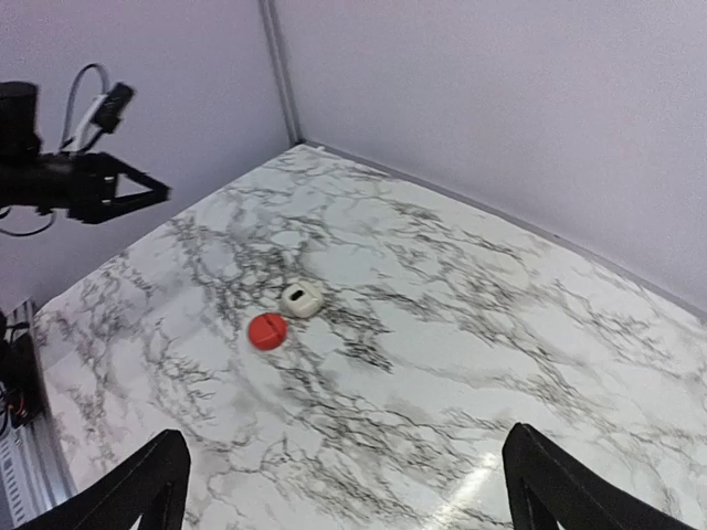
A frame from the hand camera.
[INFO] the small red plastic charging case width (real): 4.8 cm.
